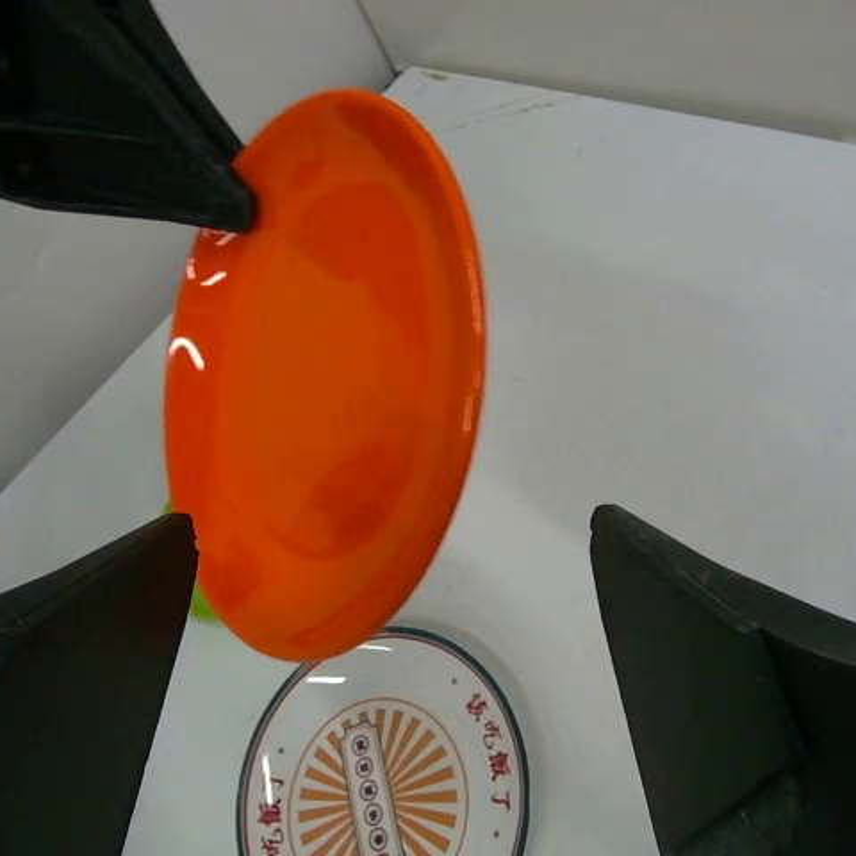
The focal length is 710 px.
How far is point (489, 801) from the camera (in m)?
0.366
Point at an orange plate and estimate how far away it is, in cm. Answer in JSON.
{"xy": [329, 346], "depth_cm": 18.7}
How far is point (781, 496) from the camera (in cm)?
38.9
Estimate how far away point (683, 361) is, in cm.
45.6
